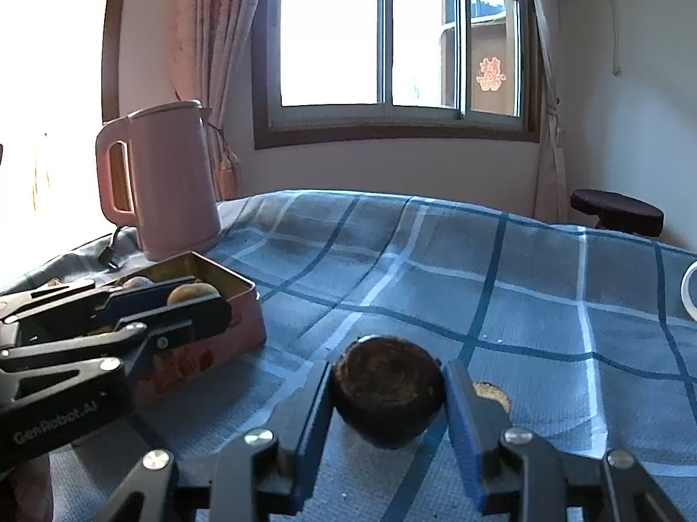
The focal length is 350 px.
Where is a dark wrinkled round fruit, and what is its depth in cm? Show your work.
Position in the image: (388, 383)
Endpoints: (345, 350), (429, 423)
Span in pixels = √((429 - 345)² + (423 - 350)²) = 111 px
Physical span ≈ 3.7 cm
Depth = focal length · physical span / span in pixels = 350 · 3.7 / 111 = 11.7 cm
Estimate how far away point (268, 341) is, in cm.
27.9
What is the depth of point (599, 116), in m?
1.94
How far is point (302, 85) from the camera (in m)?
1.24
